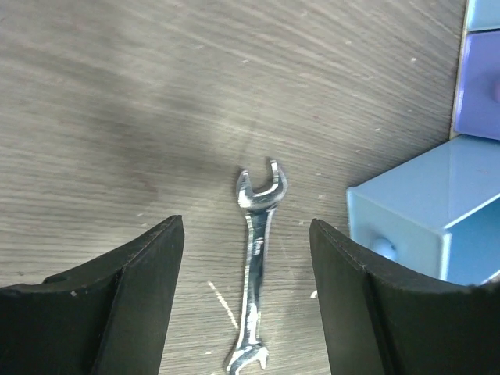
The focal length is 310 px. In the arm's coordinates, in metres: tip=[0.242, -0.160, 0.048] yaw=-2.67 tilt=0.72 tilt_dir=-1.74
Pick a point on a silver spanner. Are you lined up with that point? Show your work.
Silver spanner: pixel (259, 206)
Going straight down, the gripper lands at: (218, 200)
Gap right in the picture ≈ 0.027 m
Gap up in the picture ≈ -0.008 m
Picture right, in the arm's axes = (cos(yaw), sin(yaw)) = (cos(-2.67), sin(-2.67)) = (-0.891, -0.454)
Picture up, in the arm's axes = (-sin(yaw), cos(yaw)) = (0.454, -0.891)
Move = gap right × picture right + gap up × picture up = 0.027 × (-0.891, -0.454) + (-0.008) × (0.454, -0.891) = (-0.028, -0.005) m
Target = tip + move = (0.242, -0.160) + (-0.028, -0.005) = (0.214, -0.165) m
Length of the move = √((-0.028)² + (-0.005)²) = 0.028 m
Lined up (within 0.02 m)? 0.028 ≥ 0.02, so no
